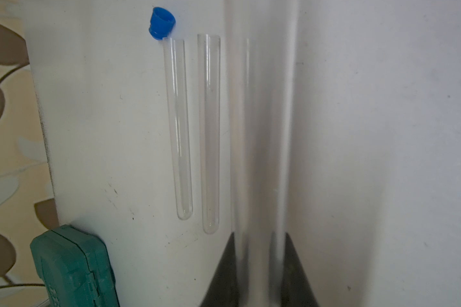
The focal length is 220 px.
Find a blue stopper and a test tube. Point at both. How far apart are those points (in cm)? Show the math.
Blue stopper: pixel (163, 19), depth ≈ 16.6 cm
Test tube: pixel (171, 44), depth ≈ 17.9 cm
Offset in the image plane ≈ 1.4 cm
Depth offset = 17.9 - 16.6 = 1.3 cm
Straight-line distance = sqrt(offset in the image plane^2 + depth offset^2) = sqrt(1.4^2 + 1.3^2) = 1.9 cm
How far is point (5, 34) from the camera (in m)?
0.379
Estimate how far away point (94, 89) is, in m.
0.268
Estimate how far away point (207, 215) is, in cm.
19.3
